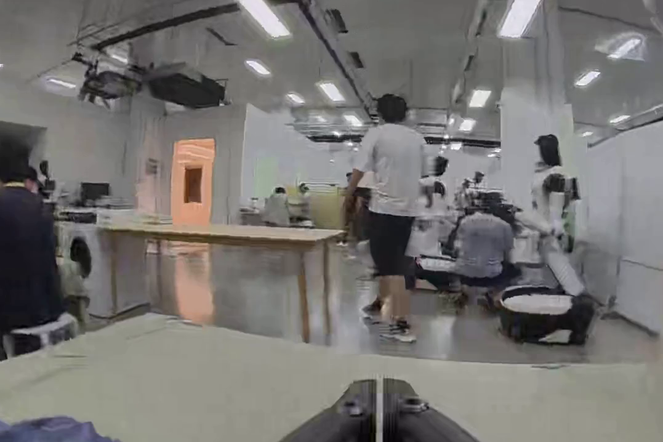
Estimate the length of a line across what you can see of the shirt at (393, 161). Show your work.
Physical size ≈ 64.5 cm
Edge pixels: (381, 214), (402, 125)
Apparent size = √((402 - 381)² + (214 - 125)²) = 91 px
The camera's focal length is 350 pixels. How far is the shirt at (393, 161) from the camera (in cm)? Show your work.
Depth = focal length · physical size / apparent size = 350 · 64.5 / 91 = 248.1 cm
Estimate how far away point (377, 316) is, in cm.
280.8
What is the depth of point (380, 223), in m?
2.495
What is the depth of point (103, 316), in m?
2.120
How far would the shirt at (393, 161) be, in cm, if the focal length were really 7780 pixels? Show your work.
Depth = focal length · physical size / apparent size = 7780 · 64.5 / 91 = 5514.4 cm
